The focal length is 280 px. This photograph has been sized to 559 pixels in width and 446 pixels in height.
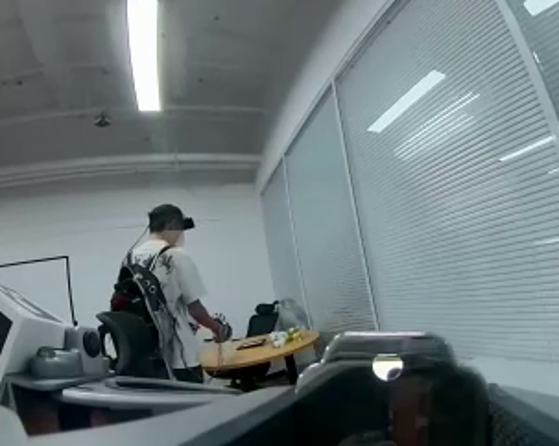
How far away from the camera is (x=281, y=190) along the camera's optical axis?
297.8cm

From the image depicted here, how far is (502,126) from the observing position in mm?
661

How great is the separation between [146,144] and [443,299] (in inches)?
147.21

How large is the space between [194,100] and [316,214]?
2.431 m

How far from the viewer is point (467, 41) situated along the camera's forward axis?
766mm

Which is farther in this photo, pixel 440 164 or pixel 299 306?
pixel 299 306

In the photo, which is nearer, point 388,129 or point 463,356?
point 463,356

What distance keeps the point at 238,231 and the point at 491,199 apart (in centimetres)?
329.9

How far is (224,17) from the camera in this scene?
96.41 inches

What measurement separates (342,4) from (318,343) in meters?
2.615

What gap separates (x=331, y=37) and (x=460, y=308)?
6.133 feet

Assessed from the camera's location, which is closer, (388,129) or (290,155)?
(388,129)

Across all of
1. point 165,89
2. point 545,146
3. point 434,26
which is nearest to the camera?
point 545,146

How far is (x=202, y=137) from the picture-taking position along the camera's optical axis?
375.1 cm

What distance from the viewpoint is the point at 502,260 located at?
26.38 inches

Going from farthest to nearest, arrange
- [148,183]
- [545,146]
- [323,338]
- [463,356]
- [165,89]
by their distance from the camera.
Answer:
[148,183] > [165,89] > [323,338] > [463,356] > [545,146]

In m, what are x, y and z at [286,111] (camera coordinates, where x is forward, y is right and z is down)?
(2.626, 0.029, -1.032)

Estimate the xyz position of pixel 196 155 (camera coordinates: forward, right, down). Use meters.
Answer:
(3.434, -0.978, -0.773)

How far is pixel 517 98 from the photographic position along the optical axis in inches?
23.76

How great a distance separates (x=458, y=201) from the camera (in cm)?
84.9

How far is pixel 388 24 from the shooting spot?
3.982 feet

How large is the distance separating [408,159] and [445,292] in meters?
0.590

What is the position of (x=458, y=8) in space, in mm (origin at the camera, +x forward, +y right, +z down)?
(792, 587, -859)
